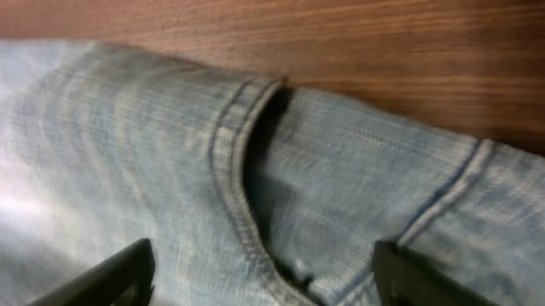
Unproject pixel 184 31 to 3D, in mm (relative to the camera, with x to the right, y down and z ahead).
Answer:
(-40, -57, 129)

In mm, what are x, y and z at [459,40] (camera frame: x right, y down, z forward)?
(61, -36, 87)

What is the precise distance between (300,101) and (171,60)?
0.235 feet

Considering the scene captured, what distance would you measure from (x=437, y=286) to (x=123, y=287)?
3.08 inches

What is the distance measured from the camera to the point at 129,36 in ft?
0.468

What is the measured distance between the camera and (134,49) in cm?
14.2

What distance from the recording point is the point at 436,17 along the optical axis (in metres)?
0.089

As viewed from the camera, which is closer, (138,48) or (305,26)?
(305,26)

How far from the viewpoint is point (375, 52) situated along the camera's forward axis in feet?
0.320

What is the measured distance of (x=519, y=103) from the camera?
0.272 ft

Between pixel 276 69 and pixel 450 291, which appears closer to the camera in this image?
pixel 450 291

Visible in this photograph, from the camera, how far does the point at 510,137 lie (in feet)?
0.277

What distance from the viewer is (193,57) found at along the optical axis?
128mm

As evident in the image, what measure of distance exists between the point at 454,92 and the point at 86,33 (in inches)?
7.24

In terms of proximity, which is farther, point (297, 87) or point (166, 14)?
point (166, 14)

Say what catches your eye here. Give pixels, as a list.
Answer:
- shorts [101, 170]

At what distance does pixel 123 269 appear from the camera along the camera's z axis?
7.3cm
